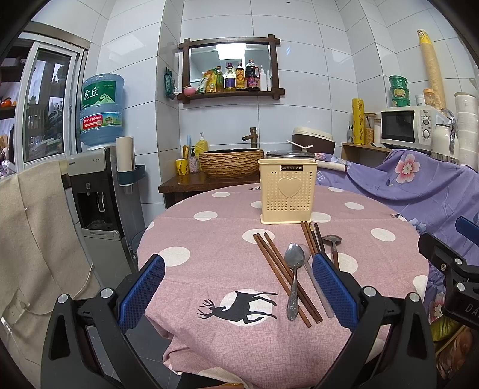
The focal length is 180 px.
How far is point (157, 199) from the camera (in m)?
1.017
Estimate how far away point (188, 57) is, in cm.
105.3
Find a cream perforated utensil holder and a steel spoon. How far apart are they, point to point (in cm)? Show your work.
Cream perforated utensil holder: pixel (288, 181), depth: about 41.9 cm
Steel spoon: pixel (295, 254), depth: about 30.7 cm
Gap across the image: about 14.1 cm
Depth gap = 41.9 - 30.7 = 11.2 cm
Straight-line distance = sqrt(gap across the image^2 + depth gap^2) = sqrt(14.1^2 + 11.2^2) = 18.0 cm
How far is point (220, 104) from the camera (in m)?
1.215
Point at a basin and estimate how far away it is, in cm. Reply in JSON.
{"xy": [227, 162], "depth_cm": 92.4}
